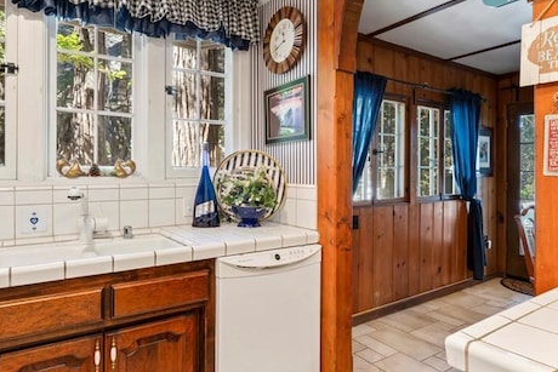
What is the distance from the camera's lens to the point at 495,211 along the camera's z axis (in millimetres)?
4634

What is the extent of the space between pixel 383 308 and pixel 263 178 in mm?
1966

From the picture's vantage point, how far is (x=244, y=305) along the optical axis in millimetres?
1673

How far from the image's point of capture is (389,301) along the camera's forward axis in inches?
134

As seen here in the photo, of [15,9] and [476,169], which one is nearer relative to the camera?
[15,9]

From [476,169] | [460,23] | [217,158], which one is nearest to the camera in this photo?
[217,158]

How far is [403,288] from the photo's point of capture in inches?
139

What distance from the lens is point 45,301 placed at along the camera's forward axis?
3.96 ft

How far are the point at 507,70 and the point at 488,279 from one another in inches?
95.6

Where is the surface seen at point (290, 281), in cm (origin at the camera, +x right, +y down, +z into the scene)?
(5, 48, 183)

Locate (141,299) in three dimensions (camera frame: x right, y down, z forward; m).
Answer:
(-0.57, 0.47, 1.42)

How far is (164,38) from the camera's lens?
2062 millimetres

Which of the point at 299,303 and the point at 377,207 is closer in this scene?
the point at 299,303

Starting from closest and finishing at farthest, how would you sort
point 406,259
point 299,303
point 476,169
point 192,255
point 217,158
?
point 192,255
point 299,303
point 217,158
point 406,259
point 476,169

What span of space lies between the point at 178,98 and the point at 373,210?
1.93 m

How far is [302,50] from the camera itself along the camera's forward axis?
6.78 feet

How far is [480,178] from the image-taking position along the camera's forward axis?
4.41 metres

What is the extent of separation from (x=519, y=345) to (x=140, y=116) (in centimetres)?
199

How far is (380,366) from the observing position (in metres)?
2.50

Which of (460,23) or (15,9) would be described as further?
(460,23)

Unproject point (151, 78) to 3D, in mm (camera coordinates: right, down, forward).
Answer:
(-786, -660, 2064)

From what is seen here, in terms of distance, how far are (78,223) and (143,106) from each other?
78 centimetres

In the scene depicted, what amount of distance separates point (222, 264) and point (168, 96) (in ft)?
3.79
